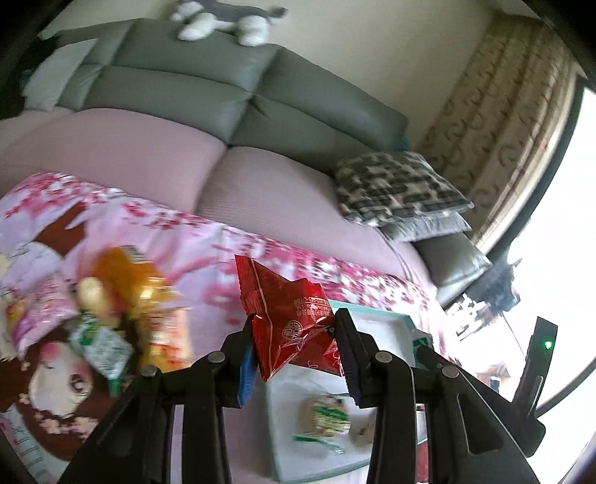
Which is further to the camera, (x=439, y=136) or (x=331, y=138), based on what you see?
(x=439, y=136)

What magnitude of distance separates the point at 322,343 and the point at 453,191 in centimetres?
67.9

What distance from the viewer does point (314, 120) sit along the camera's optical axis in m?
0.873

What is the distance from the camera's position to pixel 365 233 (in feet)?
2.023

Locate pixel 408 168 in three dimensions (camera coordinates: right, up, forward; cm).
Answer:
(35.2, 28.0, 63.0)

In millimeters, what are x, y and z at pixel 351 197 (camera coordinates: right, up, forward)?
(156, 170, 633)

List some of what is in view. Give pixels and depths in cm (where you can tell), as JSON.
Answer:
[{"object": "plush toy", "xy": [223, 20]}, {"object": "crumpled red packet", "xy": [288, 319], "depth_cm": 10.5}, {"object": "tray", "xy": [394, 322], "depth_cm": 39.4}, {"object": "green-printed snack", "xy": [326, 414], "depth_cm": 19.6}, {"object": "pink cloth", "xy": [209, 245], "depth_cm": 32.5}, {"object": "patterned pillow", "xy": [394, 190], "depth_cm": 60.6}]

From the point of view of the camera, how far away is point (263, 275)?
12.2cm

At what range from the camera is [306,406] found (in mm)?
210

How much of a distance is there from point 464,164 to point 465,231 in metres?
0.440

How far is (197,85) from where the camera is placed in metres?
0.662

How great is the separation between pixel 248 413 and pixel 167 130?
30.84 inches

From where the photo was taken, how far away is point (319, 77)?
0.806 m

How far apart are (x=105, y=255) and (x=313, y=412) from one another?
27.5 centimetres

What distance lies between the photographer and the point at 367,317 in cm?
36.7

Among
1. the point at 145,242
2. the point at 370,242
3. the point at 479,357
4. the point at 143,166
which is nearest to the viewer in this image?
the point at 145,242

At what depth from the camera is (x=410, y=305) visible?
0.483m
